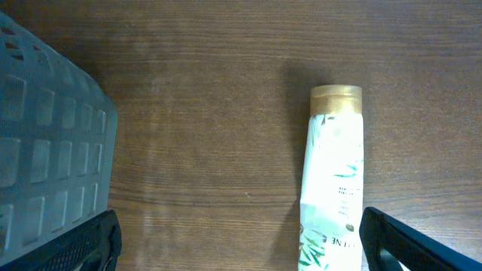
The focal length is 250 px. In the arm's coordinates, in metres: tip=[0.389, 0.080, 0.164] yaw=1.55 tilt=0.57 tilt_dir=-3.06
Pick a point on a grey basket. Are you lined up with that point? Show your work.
Grey basket: at (59, 114)
Spot straight below the gripper: (250, 184)
Error right in the picture ~ -0.132 m
Error up in the picture ~ 0.055 m
Picture right, in the arm's axes = (cos(yaw), sin(yaw)) = (cos(1.55), sin(1.55)) = (0.021, 1.000)
Picture up, in the arm's axes = (-sin(yaw), cos(yaw)) = (-1.000, 0.021)
Move = error right * picture right + error up * picture up = -0.132 * (0.021, 1.000) + 0.055 * (-1.000, 0.021) = (-0.058, -0.131) m
Goal = tip + move = (0.389, 0.080) + (-0.058, -0.131) = (0.331, -0.051) m
Length of the move = sqrt((-0.058)**2 + (-0.131)**2) = 0.143 m
Lined up (within 0.02 m)? 0.143 >= 0.02, so no
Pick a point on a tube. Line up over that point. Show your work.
Tube: at (332, 187)
Spot straight below the gripper: (250, 184)
Error right in the picture ~ 0.080 m
Error up in the picture ~ 0.001 m
Picture right, in the arm's axes = (cos(yaw), sin(yaw)) = (cos(1.55), sin(1.55)) = (0.021, 1.000)
Picture up, in the arm's axes = (-sin(yaw), cos(yaw)) = (-1.000, 0.021)
Move = error right * picture right + error up * picture up = 0.080 * (0.021, 1.000) + 0.001 * (-1.000, 0.021) = (0.001, 0.080) m
Goal = tip + move = (0.389, 0.080) + (0.001, 0.080) = (0.390, 0.160) m
Length of the move = sqrt(0.001**2 + 0.080**2) = 0.080 m
Lined up already (within 0.02 m)? 0.080 >= 0.02, so no
